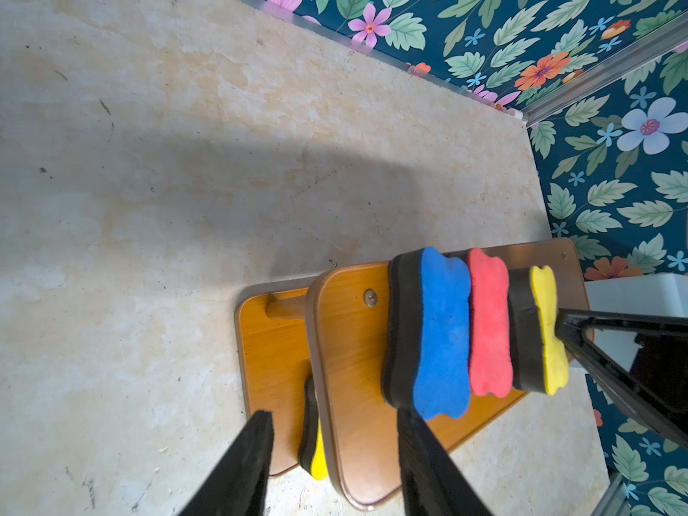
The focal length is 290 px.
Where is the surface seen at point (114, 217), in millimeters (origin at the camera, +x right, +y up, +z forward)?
(-169, 28, 209)

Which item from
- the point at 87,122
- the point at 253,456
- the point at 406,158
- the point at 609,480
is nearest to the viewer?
the point at 253,456

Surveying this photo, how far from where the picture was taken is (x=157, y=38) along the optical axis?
250 mm

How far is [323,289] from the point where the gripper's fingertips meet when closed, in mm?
50

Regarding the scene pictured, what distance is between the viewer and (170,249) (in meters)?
0.226

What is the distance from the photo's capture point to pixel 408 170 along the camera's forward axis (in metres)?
0.405

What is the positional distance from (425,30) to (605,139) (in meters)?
0.451

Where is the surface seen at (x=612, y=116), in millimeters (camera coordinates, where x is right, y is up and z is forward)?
(531, 262, 579)

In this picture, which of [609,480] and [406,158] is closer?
[406,158]

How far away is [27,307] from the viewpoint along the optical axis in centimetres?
17.6

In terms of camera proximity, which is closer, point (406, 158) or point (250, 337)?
point (250, 337)

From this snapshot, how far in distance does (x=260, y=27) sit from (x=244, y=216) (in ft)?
0.671

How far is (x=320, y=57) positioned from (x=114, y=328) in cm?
34.0

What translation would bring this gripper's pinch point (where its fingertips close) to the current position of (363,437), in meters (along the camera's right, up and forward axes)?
(0.010, -0.022, 0.029)

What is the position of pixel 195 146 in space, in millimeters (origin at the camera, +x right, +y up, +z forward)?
(-130, 91, 250)

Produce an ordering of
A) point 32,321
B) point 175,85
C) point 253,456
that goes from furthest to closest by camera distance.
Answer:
point 175,85 → point 32,321 → point 253,456

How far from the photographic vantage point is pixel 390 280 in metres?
0.145

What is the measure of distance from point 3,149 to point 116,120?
68 mm

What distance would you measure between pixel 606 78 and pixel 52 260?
0.854 metres

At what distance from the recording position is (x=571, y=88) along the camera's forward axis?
59.9cm

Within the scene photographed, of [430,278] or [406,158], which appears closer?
[430,278]

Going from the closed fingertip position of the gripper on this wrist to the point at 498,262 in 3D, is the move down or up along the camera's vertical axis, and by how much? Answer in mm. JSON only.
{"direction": "up", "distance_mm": 48}

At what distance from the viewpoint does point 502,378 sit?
151 millimetres

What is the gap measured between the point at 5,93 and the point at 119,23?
100mm

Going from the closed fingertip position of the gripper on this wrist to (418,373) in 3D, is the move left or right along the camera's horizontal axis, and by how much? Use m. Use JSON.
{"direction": "right", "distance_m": 0.032}

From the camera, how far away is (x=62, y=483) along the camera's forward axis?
0.171m

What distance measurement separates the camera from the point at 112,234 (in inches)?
8.14
